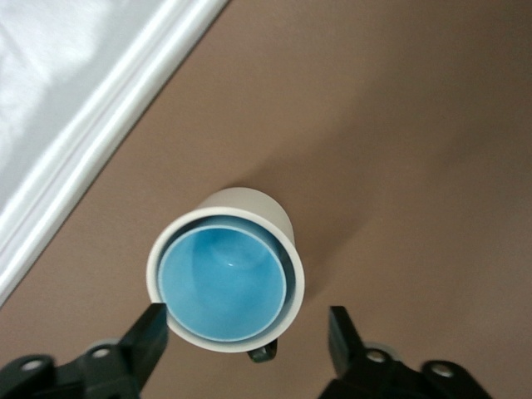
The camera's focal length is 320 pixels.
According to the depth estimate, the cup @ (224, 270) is 0.26 metres from the camera.
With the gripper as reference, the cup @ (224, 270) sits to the left.
